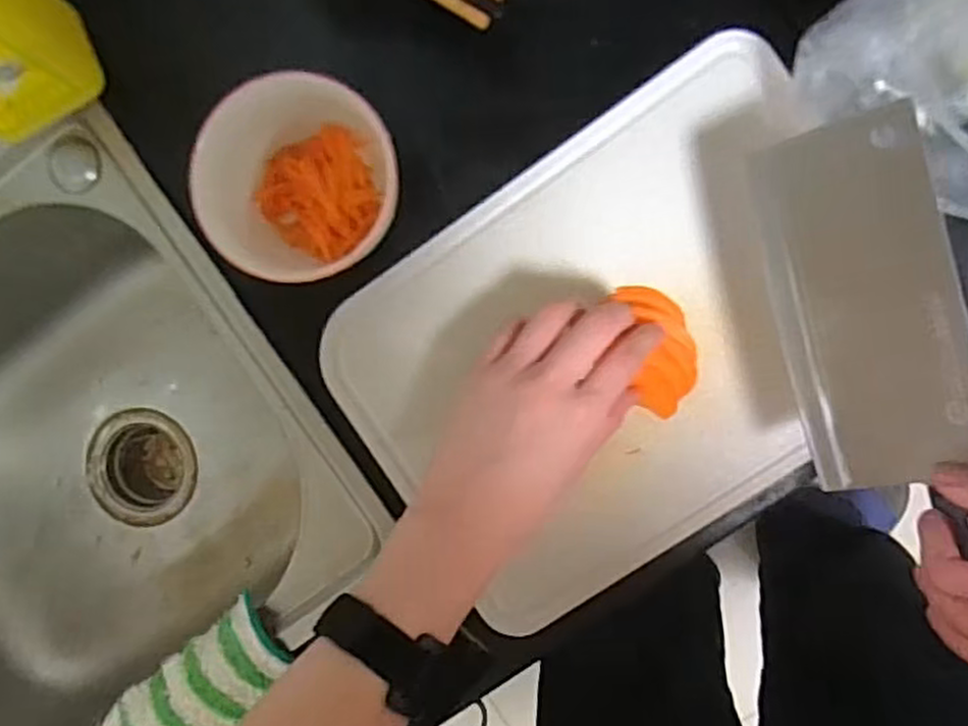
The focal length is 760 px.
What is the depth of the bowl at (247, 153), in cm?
45.4
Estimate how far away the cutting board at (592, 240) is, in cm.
46.6
